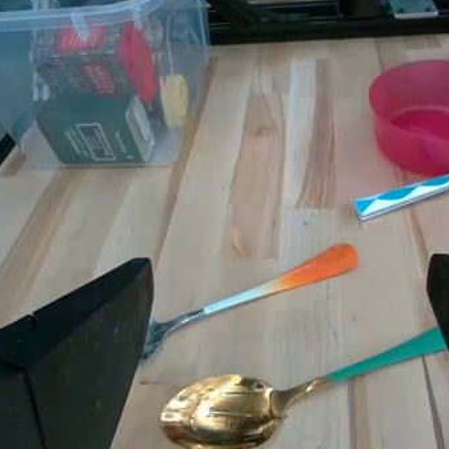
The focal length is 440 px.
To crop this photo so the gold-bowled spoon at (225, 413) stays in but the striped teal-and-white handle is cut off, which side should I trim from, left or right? right
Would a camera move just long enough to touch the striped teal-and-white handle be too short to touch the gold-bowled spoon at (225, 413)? no
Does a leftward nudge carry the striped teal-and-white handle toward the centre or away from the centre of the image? toward the centre
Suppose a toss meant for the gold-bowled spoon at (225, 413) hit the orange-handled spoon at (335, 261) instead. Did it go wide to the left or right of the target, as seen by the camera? right
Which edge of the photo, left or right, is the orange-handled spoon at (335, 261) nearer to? right
